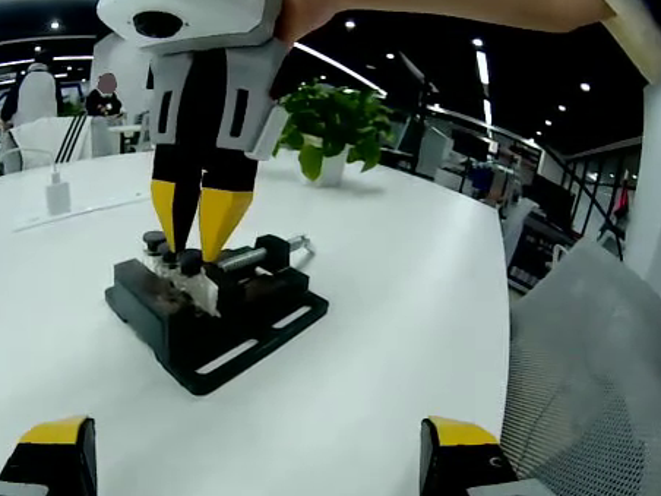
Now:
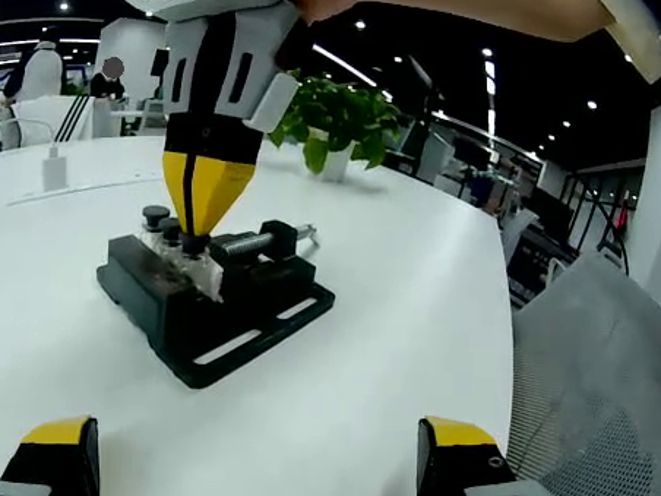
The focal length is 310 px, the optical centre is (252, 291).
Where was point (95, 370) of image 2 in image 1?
[109, 384]
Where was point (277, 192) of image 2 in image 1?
[274, 201]
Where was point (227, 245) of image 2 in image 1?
[223, 262]
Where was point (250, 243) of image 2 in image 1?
[246, 259]
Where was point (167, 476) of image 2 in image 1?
[175, 473]
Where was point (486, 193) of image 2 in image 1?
[487, 184]
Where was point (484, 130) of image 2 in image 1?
[481, 121]
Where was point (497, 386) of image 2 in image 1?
[492, 380]
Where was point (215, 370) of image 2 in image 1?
[216, 379]
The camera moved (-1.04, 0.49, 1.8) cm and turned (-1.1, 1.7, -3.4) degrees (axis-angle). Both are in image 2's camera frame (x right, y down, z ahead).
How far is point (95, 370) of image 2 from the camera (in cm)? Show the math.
In image 1: (109, 384)
Lens distortion: too large to triangulate
Depth by eye ≈ 15.4 cm
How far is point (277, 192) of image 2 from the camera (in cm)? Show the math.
In image 1: (274, 201)
Lens distortion: small
Corrected for the turn = (274, 201) rotated by (1.1, -1.7, 3.4) degrees = (270, 196)
Parallax in x = 270 − 277 = -7 px, too small to triangulate
Depth by eye ≈ 54.4 cm
